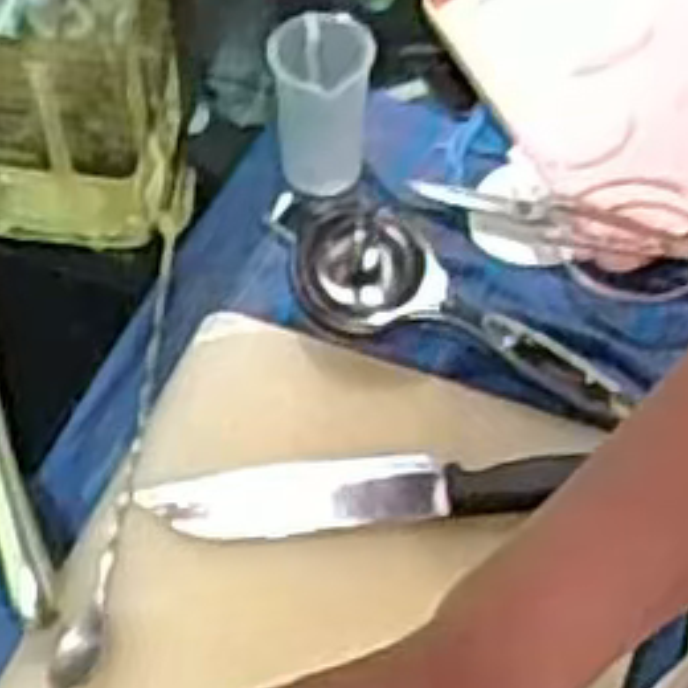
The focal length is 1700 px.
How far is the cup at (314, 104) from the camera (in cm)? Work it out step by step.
Endpoints: (320, 11), (320, 198)
Actual size ≈ 9.6 cm
Apparent size = 198 − 11 = 187 px
Depth = focal length × actual size ÷ apparent size = 1700 × 9.6 ÷ 187 = 87.3 cm
